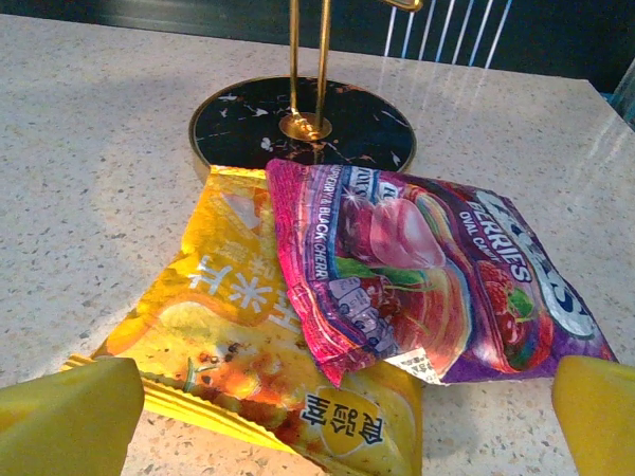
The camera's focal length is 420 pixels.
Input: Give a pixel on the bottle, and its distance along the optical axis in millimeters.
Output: not in this picture
Input: Locate the purple snack packet with one point.
Output: (423, 276)
